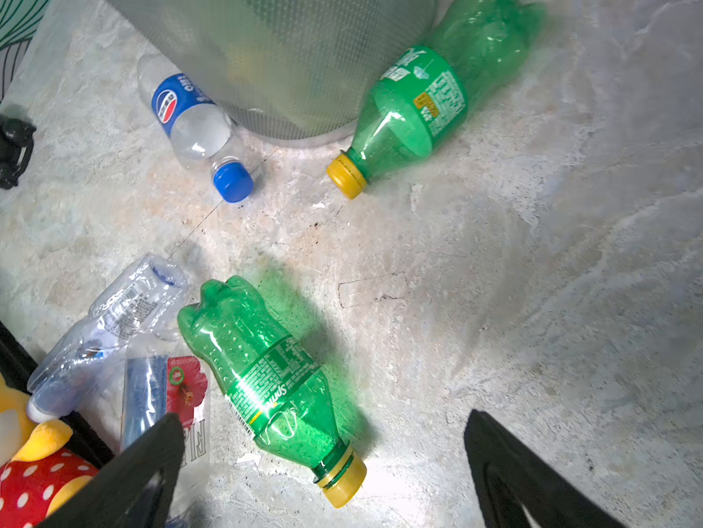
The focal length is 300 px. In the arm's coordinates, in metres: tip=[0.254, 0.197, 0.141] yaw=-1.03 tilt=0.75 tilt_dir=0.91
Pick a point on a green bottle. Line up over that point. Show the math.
Green bottle: at (427, 100)
Spot straight below the gripper: (377, 372)
Error right in the image: about 0.046 m
Error up in the image: about 0.158 m
Image right, in the arm's axes = (cos(yaw), sin(yaw)) = (cos(-1.03), sin(-1.03)) = (0.515, -0.857)
Image up, in the arm's axes = (-sin(yaw), cos(yaw)) = (0.857, 0.515)
Move = error right * image right + error up * image up = 0.046 * (0.515, -0.857) + 0.158 * (0.857, 0.515) = (0.159, 0.042) m
Goal = tip + move = (0.254, 0.197) + (0.159, 0.042) = (0.413, 0.239) m
Distance to move = sqrt(0.159^2 + 0.042^2) = 0.164 m
Lined up before the move (within 0.02 m)? 0.164 >= 0.02, so no
